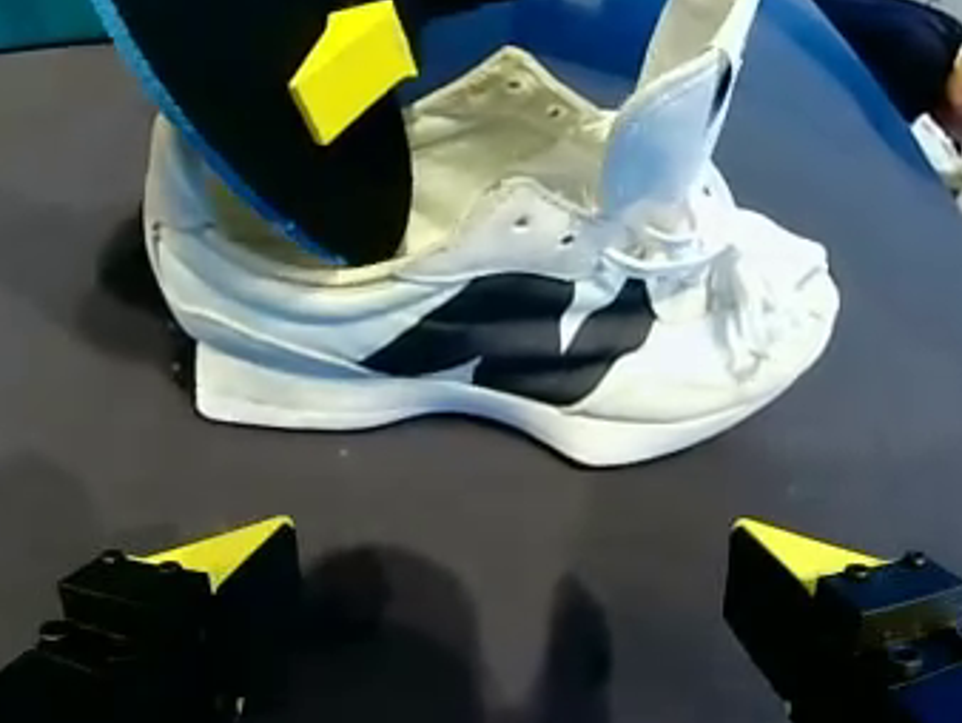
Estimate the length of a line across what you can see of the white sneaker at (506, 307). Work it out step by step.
True span ≈ 13.5 cm
Edge pixels: (443, 89), (546, 442)
Apparent span = √((546 − 443)² + (442 − 89)²) = 368 px
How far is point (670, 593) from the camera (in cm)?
21.3
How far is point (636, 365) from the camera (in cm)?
21.2
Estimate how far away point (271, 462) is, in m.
0.211
